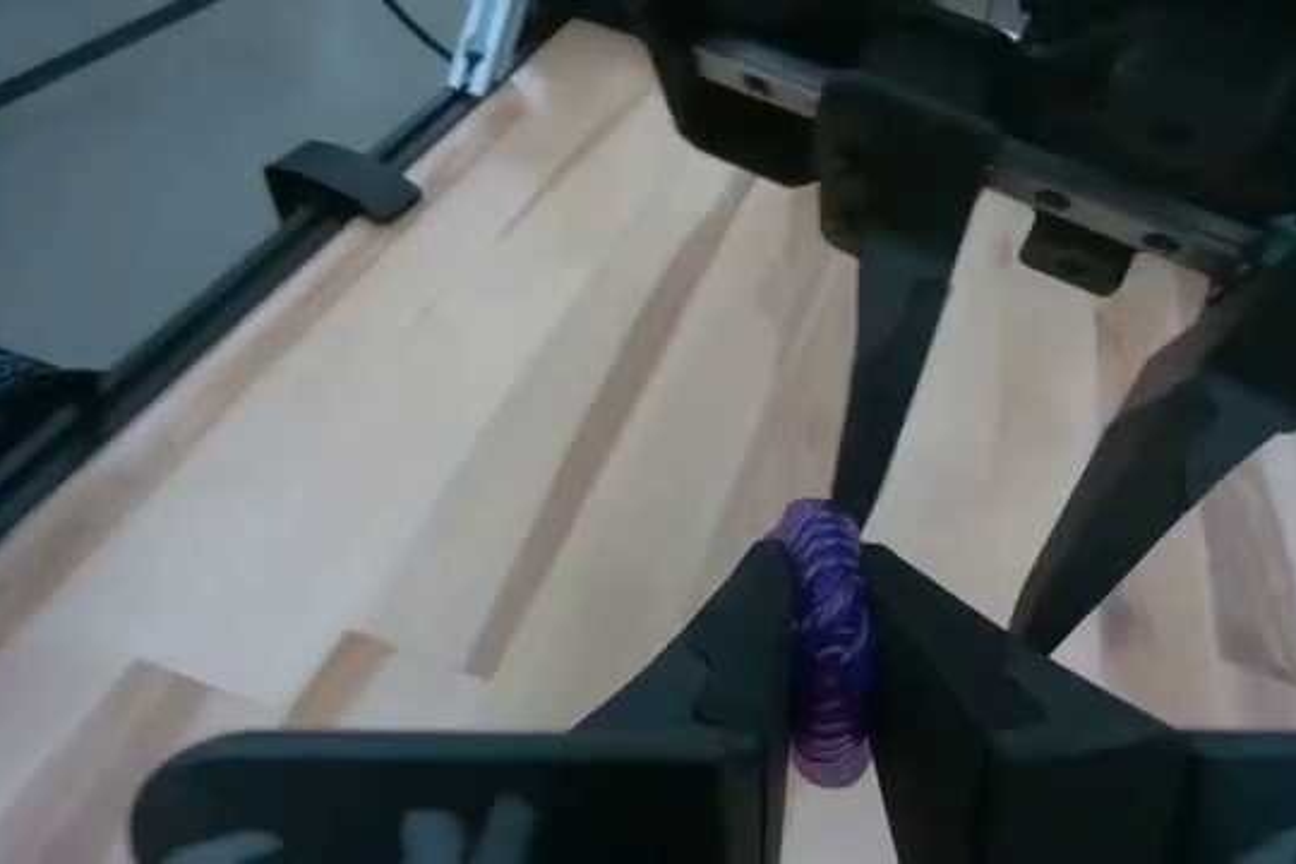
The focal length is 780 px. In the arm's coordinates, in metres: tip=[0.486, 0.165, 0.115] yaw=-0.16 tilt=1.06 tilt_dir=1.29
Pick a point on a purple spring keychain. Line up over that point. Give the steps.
Purple spring keychain: at (826, 646)
Going straight down, the gripper lands at: (824, 568)
Gap right in the picture ≈ -0.004 m
Gap up in the picture ≈ -0.018 m
Picture right, in the arm's axes = (cos(yaw), sin(yaw)) = (cos(-0.16), sin(-0.16)) = (0.987, -0.159)
Picture up, in the arm's axes = (-sin(yaw), cos(yaw)) = (0.159, 0.987)
Move = gap right × picture right + gap up × picture up = -0.004 × (0.987, -0.159) + (-0.018) × (0.159, 0.987) = (-0.007, -0.017) m
New position = tip + move = (0.486, 0.165) + (-0.007, -0.017) = (0.479, 0.148) m
Distance to move = √((-0.007)² + (-0.017)²) = 0.018 m
Lined up before moving (within 0.02 m)? 0.018 < 0.02, so yes
